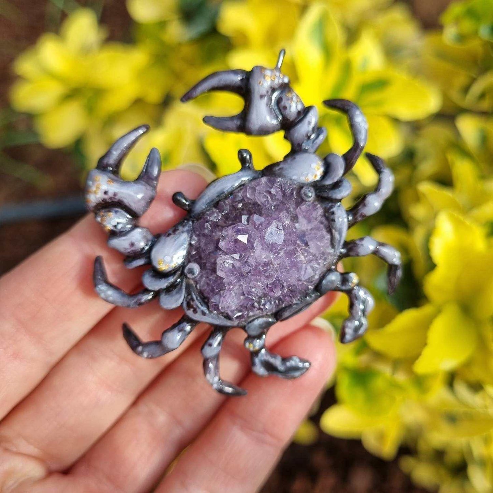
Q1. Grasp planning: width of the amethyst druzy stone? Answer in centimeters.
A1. 3.2 cm

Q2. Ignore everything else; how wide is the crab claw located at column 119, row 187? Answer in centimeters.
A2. 1.4 cm

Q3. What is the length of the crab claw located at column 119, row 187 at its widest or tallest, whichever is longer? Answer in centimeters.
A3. 2.2 cm

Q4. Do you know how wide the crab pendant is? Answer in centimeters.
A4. 6.6 cm

